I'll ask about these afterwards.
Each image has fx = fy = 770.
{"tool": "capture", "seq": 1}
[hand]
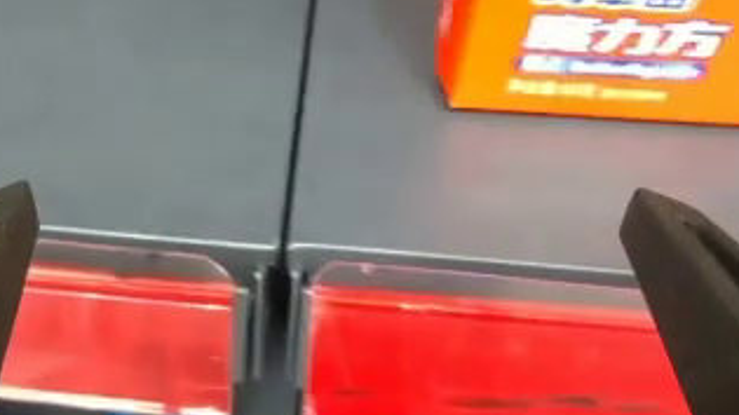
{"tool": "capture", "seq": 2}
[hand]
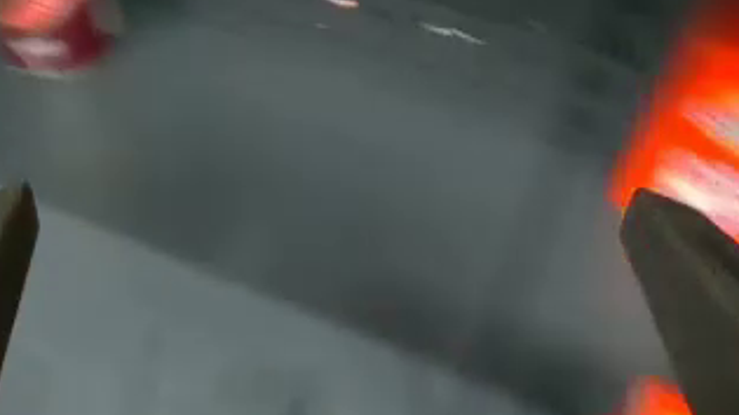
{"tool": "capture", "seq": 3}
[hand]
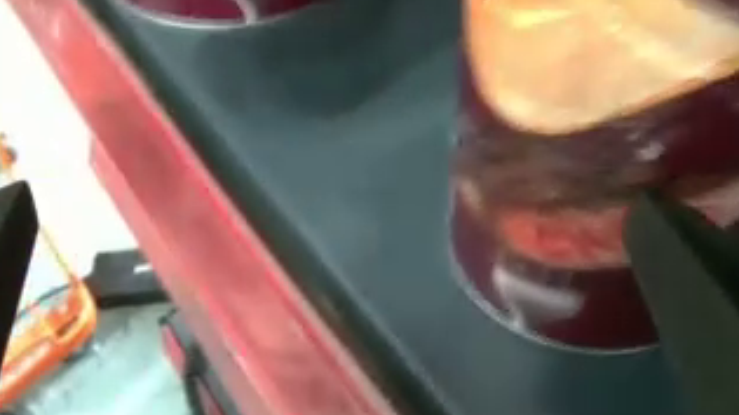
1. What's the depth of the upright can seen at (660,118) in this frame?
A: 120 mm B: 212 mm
A
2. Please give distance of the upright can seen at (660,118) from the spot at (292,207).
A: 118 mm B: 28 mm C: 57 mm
A
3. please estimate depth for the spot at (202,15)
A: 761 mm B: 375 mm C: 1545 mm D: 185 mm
D
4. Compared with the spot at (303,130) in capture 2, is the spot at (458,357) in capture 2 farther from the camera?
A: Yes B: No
B
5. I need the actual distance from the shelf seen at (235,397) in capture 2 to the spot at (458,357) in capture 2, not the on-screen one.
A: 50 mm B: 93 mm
B
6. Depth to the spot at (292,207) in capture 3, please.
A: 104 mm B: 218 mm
B
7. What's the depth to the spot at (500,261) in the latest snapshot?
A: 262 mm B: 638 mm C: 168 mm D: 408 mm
C
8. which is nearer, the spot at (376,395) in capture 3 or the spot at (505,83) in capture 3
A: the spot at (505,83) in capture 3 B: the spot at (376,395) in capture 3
A
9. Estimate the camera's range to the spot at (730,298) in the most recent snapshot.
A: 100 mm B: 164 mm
A
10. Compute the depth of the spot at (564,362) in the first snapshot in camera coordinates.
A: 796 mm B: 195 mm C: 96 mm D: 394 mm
B
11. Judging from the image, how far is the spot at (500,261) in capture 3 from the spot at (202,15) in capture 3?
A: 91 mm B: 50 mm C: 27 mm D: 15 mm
A
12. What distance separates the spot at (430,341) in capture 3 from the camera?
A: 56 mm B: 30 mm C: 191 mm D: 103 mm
C
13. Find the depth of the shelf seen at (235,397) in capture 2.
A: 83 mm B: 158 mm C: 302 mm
C
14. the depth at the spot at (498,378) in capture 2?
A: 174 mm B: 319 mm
B
